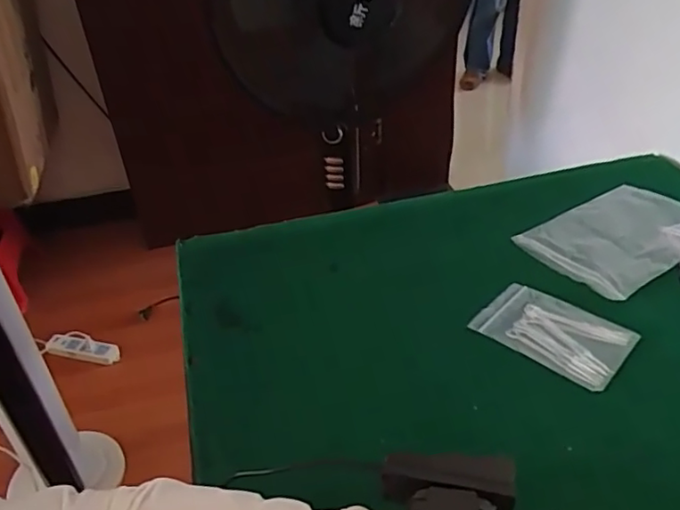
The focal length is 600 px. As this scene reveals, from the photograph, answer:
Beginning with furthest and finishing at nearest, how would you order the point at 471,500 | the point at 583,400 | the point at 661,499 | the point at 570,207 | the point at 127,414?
the point at 127,414 > the point at 570,207 > the point at 583,400 > the point at 661,499 > the point at 471,500

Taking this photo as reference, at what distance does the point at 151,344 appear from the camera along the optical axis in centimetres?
161.4

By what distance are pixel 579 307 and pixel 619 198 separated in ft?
0.66

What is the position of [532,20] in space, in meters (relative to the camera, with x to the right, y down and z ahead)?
(0.331, -0.405, 1.043)

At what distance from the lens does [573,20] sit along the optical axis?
1.01 m

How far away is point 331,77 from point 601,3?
1.492 feet

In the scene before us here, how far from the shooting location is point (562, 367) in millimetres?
491

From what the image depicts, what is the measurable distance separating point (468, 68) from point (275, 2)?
6.131 ft

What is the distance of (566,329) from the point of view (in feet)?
1.73

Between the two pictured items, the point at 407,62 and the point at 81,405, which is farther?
the point at 81,405

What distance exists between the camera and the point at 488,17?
243.7 cm

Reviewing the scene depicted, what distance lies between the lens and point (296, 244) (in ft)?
2.15

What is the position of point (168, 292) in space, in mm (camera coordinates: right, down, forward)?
(-483, 106, 1691)

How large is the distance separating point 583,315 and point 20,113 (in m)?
1.30

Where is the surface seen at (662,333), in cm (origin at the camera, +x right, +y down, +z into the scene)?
(27.6, 6.7, 51.9)

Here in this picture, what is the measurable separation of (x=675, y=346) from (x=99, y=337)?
143.3 centimetres

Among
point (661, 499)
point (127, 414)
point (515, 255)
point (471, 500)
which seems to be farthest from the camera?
point (127, 414)

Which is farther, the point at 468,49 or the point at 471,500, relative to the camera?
the point at 468,49

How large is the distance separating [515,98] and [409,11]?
1.263ft

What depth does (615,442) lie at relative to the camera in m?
0.44

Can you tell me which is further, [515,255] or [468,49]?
[468,49]

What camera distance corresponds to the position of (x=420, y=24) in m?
0.86

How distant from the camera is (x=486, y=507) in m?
0.31
